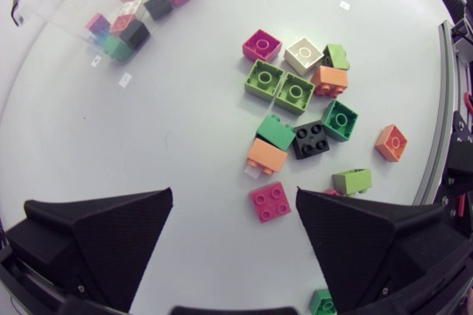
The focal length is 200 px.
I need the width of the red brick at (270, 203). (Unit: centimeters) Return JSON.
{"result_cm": 3.1}
